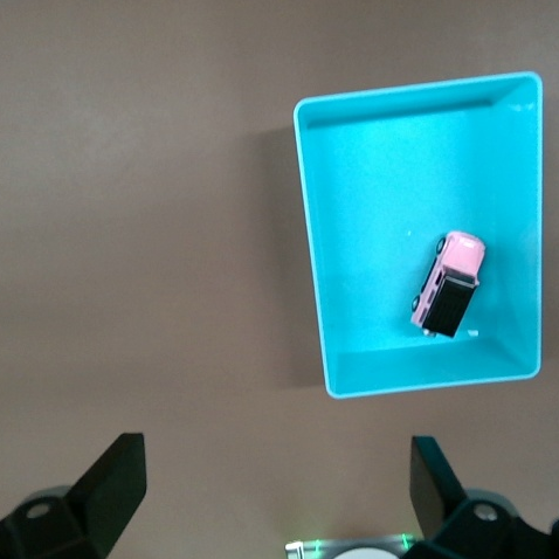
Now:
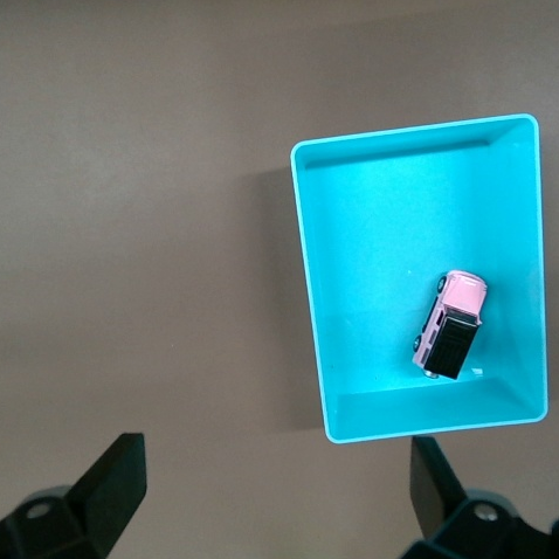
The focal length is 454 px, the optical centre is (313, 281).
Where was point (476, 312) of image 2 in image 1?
[474, 273]
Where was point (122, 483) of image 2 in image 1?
on the gripper
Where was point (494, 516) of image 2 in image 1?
on the gripper
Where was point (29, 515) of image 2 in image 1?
on the gripper
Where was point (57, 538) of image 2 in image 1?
on the gripper
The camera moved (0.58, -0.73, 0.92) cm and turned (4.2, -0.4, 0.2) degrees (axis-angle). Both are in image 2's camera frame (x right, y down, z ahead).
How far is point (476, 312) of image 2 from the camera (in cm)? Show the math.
Same point in image 1: (474, 273)
Lens distortion: small
With the camera's turn undone = (474, 273) rotated by (-4.2, 0.4, -0.2) degrees = (478, 306)
Disparity in y = 306 - 312 = -6 px, too small to triangulate
Estimated depth ≈ 52.0 cm
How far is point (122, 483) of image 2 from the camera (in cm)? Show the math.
Same point in image 1: it moves with the camera, so can't triangulate
Estimated depth ≈ 13.1 cm
